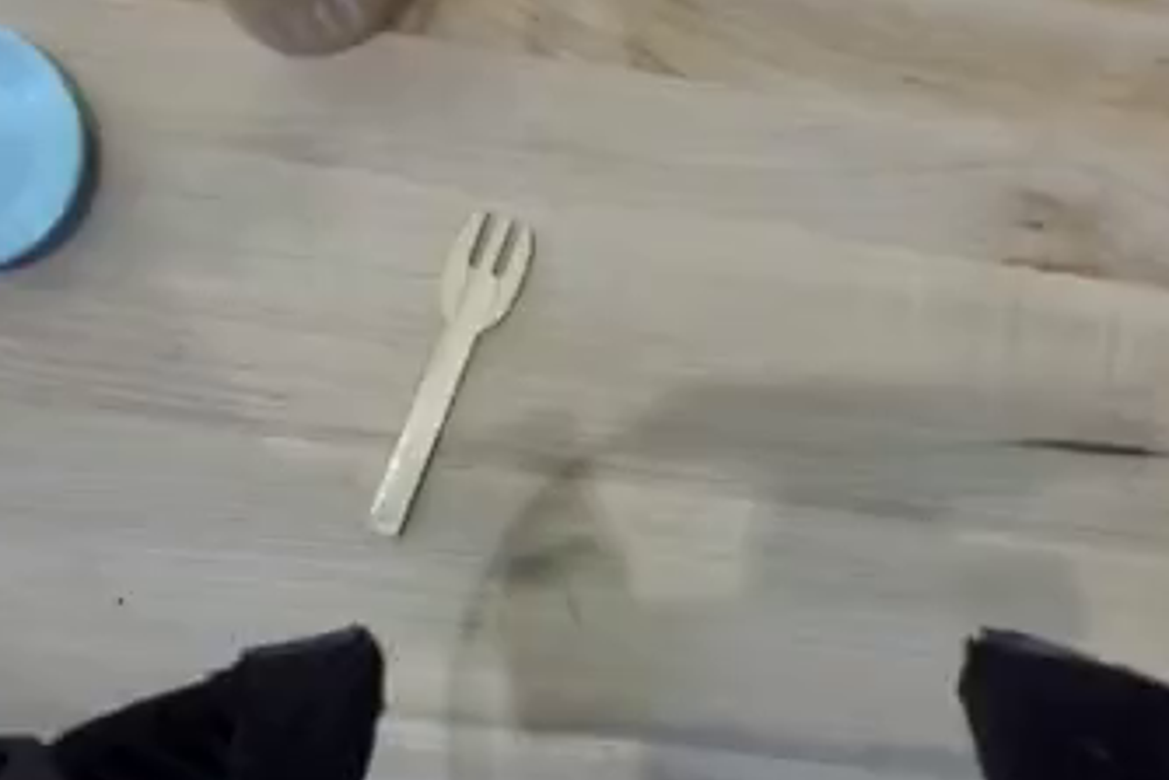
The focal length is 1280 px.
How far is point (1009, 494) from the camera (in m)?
0.445
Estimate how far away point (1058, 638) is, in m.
0.451
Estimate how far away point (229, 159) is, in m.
0.421
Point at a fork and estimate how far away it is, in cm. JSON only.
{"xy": [446, 393], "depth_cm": 42.7}
